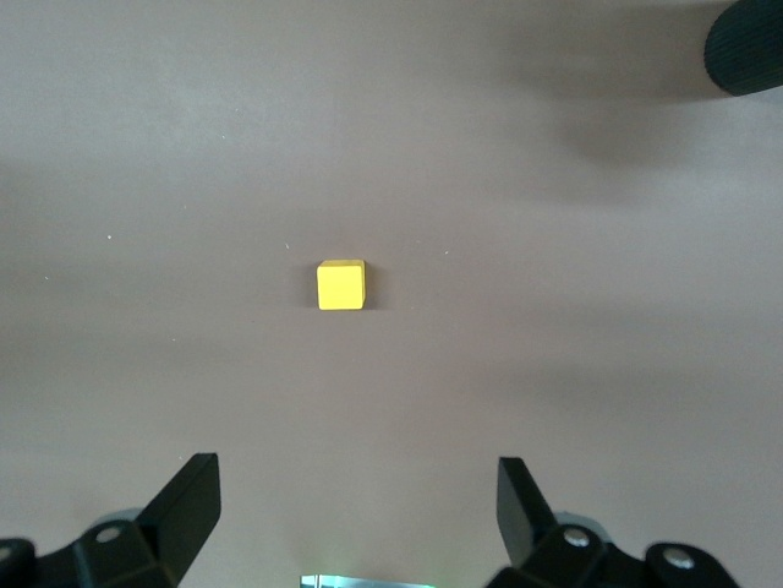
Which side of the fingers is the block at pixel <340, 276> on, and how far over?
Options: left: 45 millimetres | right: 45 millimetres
left: 45 millimetres
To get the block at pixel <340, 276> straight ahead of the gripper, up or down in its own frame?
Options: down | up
up
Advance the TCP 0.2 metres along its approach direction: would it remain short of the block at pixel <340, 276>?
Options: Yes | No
Yes
